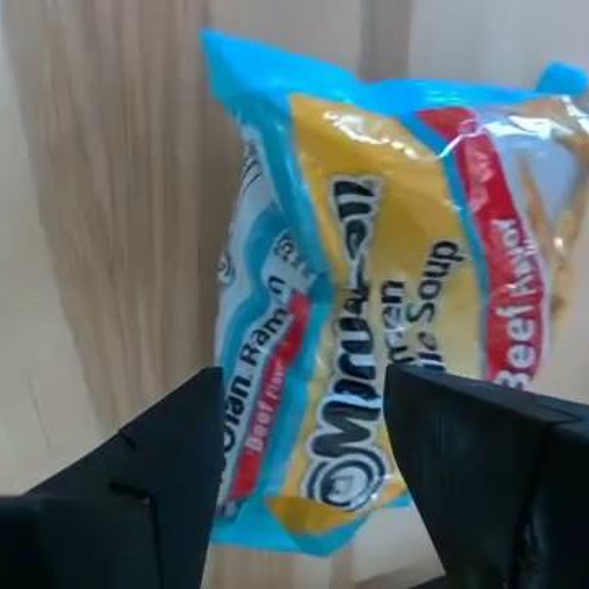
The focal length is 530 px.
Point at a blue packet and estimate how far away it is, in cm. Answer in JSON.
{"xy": [382, 328], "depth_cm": 12.4}
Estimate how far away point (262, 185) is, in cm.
11.3
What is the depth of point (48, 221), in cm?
12.8
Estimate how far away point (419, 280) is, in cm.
12.2
